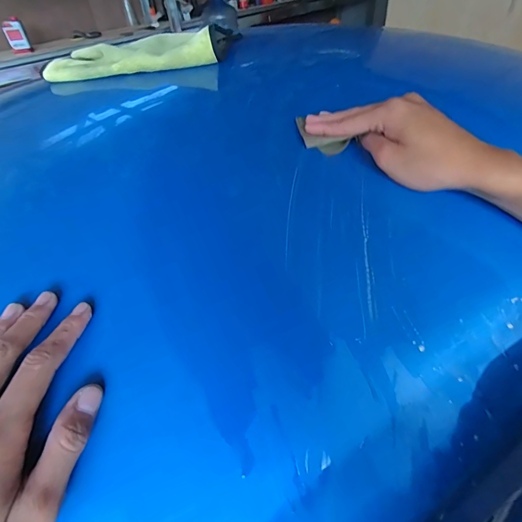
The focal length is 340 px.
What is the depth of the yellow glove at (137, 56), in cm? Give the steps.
Endpoints: (41, 73), (231, 40)
Physical span: about 31.5 cm
Span in pixels = sqrt((231 - 41)^2 + (73 - 40)^2) = 193 px
Distance from the camera = focal length * physical span / span in pixels = 340 * 31.5 / 193 = 55.5 cm
